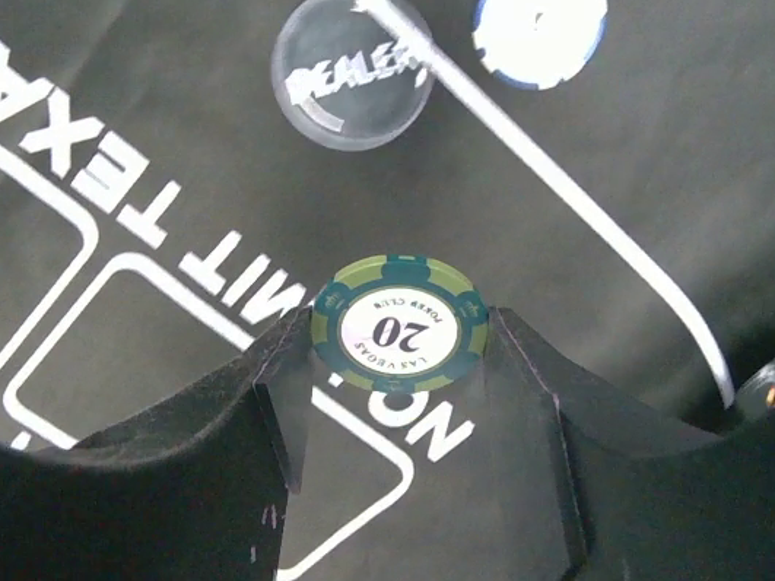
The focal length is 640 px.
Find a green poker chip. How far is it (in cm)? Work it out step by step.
Pixel: (397, 321)
Edge pixels: (311, 324), (486, 324)
Size in the image = 486 - 311 = 175 px
Physical size ≈ 3.9 cm
Depth = focal length · physical size / size in the image = 640 · 3.9 / 175 = 14.3 cm
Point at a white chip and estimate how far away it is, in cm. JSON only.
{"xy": [539, 19], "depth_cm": 19.7}
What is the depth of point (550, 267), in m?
0.230
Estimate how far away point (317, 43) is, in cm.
20.2
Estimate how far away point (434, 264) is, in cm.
13.2
